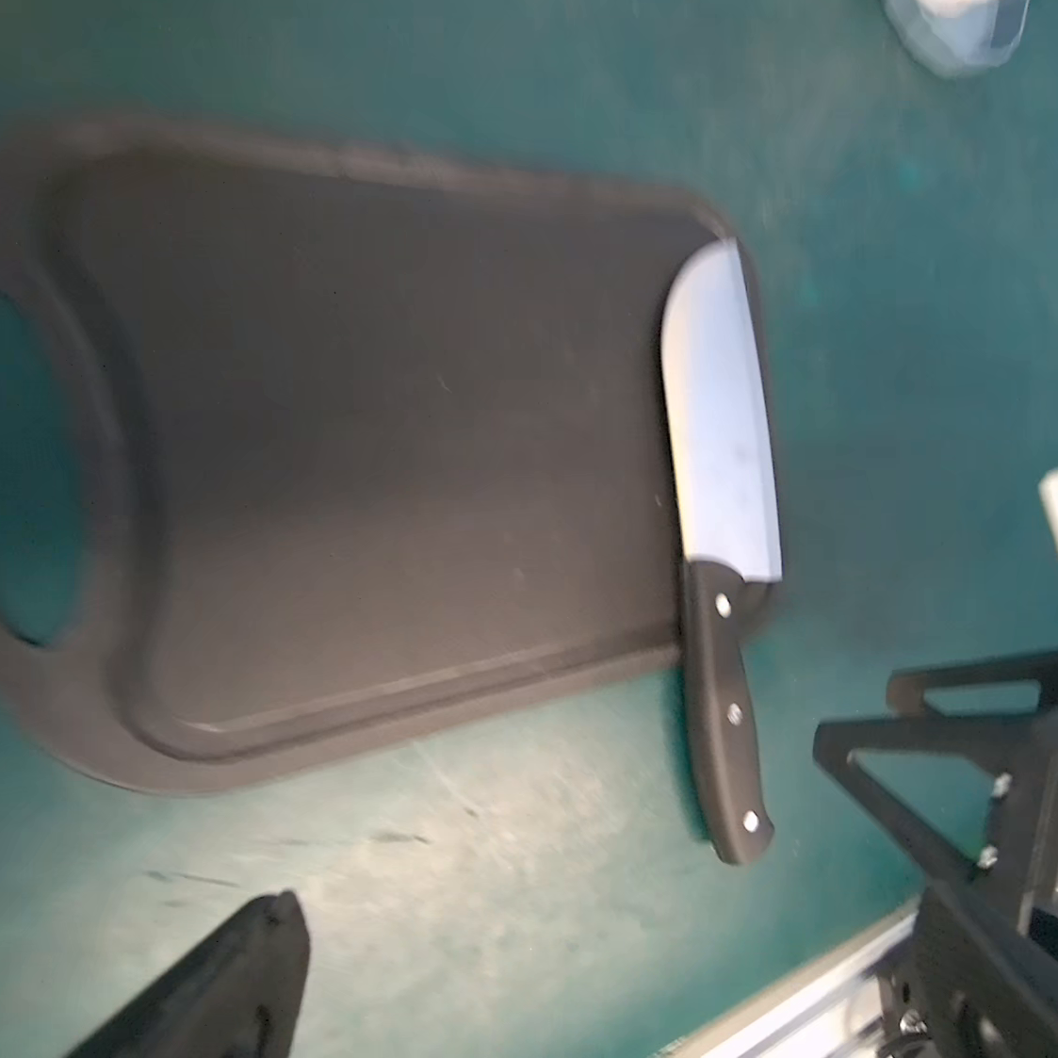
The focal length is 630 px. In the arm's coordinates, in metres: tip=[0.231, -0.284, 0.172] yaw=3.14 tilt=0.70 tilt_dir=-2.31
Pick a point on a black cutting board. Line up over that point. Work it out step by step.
Black cutting board: at (351, 337)
Spot straight below the gripper: (404, 681)
Error right in the picture ≈ -0.019 m
Error up in the picture ≈ 0.117 m
Picture right, in the arm's axes = (cos(yaw), sin(yaw)) = (cos(3.14), sin(3.14)) = (-1.000, 0.002)
Picture up, in the arm's axes = (-sin(yaw), cos(yaw)) = (-0.002, -1.000)
Move = error right × picture right + error up × picture up = -0.019 × (-1.000, 0.002) + 0.117 × (-0.002, -1.000) = (0.019, -0.117) m
Goal = tip + move = (0.231, -0.284) + (0.019, -0.117) = (0.250, -0.401) m
Distance to move = √(0.019² + (-0.117)²) = 0.119 m
Lined up already (within 0.02 m)? 0.119 ≥ 0.02, so no
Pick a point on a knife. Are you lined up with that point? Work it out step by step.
Knife: at (709, 361)
Spot straight below the gripper: (404, 681)
Error right in the picture ≈ 0.135 m
Error up in the picture ≈ 0.126 m
Picture right, in the arm's axes = (cos(yaw), sin(yaw)) = (cos(3.14), sin(3.14)) = (-1.000, 0.002)
Picture up, in the arm's axes = (-sin(yaw), cos(yaw)) = (-0.002, -1.000)
Move = error right × picture right + error up × picture up = 0.135 × (-1.000, 0.002) + 0.126 × (-0.002, -1.000) = (-0.135, -0.126) m
Goal = tip + move = (0.231, -0.284) + (-0.135, -0.126) = (0.096, -0.410) m
Distance to move = √((-0.135)² + (-0.126)²) = 0.185 m
Lined up (within 0.02 m)? 0.185 ≥ 0.02, so no
